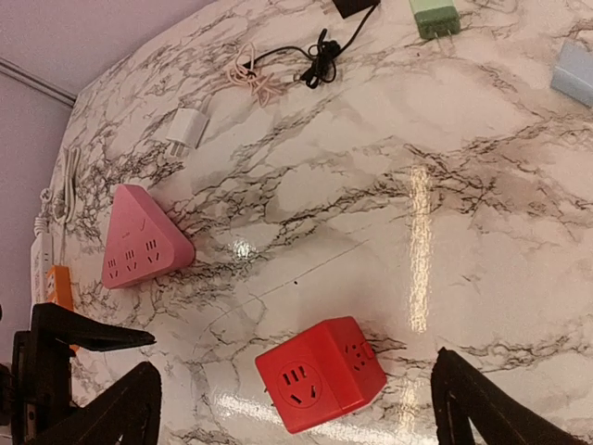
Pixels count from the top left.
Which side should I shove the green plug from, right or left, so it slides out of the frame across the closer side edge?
left

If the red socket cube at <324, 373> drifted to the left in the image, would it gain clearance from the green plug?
yes

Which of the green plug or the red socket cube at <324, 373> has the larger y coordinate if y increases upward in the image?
the green plug

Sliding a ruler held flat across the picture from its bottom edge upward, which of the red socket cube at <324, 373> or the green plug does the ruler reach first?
the red socket cube

